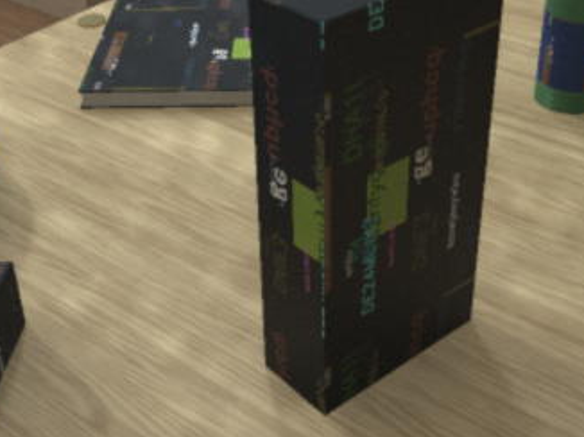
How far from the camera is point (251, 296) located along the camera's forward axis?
1.549 ft

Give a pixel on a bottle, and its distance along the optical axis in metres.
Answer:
[579, 25], 0.574 metres

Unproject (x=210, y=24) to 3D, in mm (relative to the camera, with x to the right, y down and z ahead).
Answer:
(-59, -141, 701)

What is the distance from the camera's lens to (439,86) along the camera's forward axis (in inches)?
14.20

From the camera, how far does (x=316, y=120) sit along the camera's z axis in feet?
1.082

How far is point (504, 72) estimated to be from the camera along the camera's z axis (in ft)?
2.153

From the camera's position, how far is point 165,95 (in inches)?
24.51

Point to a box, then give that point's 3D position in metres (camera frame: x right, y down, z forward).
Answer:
(371, 154), at (0.029, -0.023, 0.352)

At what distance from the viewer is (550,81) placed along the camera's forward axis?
0.603m

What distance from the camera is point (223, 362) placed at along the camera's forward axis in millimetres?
436

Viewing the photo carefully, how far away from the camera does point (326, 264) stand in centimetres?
36.3
